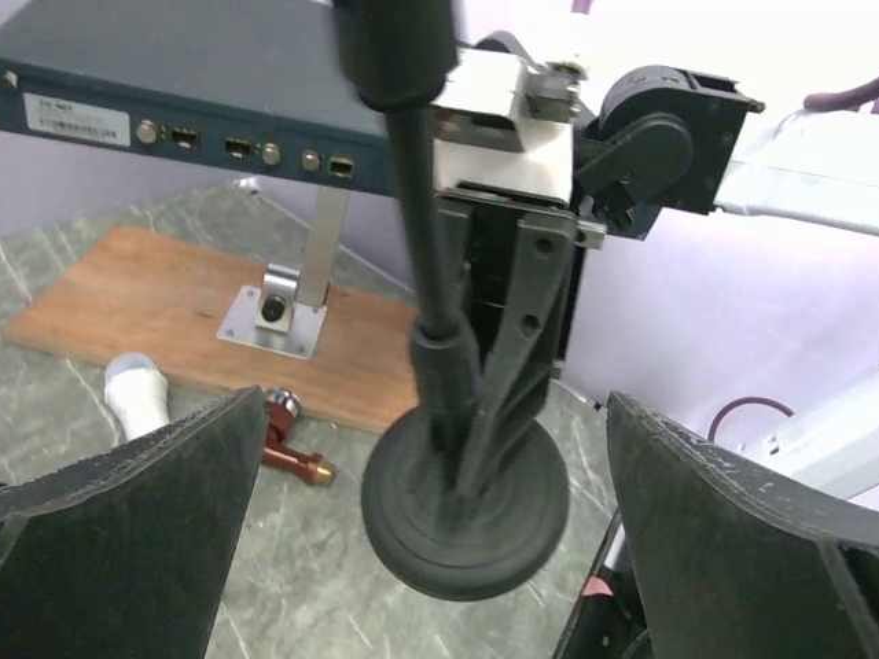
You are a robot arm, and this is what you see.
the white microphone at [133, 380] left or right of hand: Left.
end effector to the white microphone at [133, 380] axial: 20.0 centimetres.
